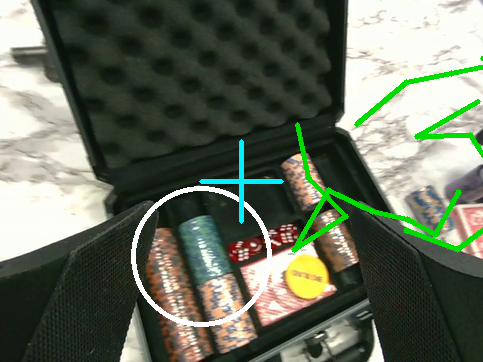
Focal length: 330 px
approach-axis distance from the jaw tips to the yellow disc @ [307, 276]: 55 millimeters.
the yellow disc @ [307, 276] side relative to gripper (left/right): Right.
